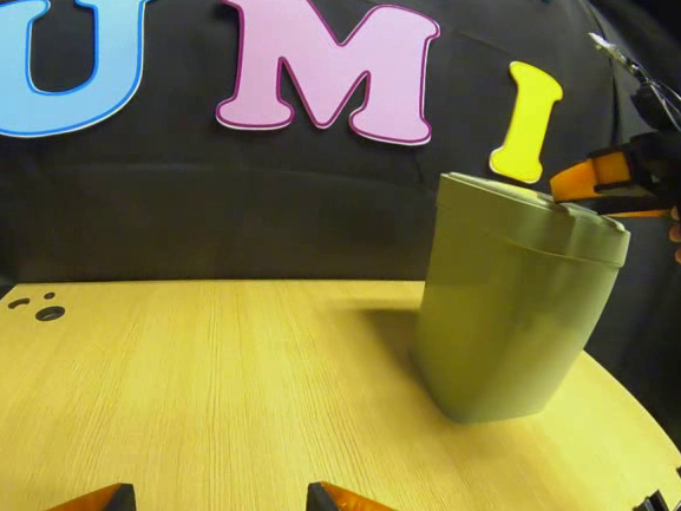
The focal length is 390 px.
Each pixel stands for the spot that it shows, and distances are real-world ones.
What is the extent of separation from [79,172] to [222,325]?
0.37 meters

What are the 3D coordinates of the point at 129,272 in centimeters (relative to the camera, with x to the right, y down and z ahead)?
(-38.7, 2.5, 63.1)

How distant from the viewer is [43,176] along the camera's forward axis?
18.58 inches

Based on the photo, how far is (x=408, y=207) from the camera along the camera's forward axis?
69.6 cm

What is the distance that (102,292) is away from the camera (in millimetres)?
622

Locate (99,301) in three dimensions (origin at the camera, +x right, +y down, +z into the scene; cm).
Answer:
(-42.8, 8.3, 58.4)

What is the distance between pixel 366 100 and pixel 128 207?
438 millimetres

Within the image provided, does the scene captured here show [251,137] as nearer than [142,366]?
No

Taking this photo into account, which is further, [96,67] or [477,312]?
[96,67]

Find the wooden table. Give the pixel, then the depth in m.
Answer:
(201,384), 0.420 m

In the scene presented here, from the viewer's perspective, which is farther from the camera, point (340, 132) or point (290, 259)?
point (290, 259)

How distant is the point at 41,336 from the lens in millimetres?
444

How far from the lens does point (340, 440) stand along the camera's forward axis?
366mm

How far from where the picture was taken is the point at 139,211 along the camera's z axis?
57.1cm

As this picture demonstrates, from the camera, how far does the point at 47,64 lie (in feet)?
1.25

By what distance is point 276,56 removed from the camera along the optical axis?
508 millimetres

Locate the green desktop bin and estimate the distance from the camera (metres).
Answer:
(508, 313), 0.354 metres

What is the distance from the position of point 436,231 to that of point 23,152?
2.052ft

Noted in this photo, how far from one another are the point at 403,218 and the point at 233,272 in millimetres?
336
